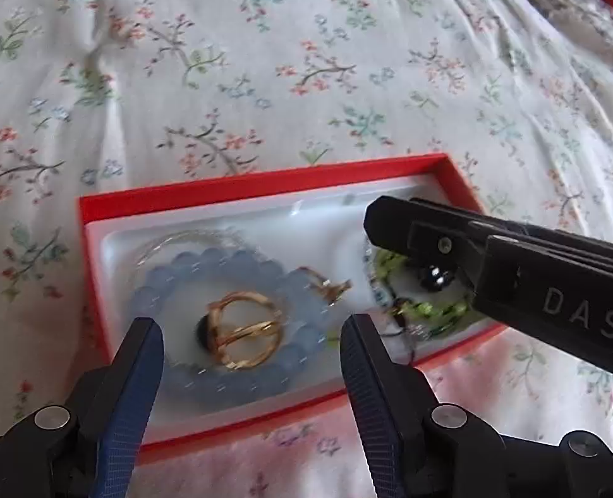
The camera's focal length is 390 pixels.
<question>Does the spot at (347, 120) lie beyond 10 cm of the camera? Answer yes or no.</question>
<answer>Yes.</answer>
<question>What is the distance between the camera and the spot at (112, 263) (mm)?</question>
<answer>About 160 mm from the camera.</answer>
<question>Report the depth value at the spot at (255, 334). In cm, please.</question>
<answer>16.0 cm.</answer>
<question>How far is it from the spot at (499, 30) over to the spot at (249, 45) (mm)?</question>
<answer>I get 260 mm.</answer>
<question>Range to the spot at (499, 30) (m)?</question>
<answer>I'd estimate 0.387 m.</answer>
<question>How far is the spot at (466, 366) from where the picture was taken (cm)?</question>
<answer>Somewhere near 23.4 cm.</answer>
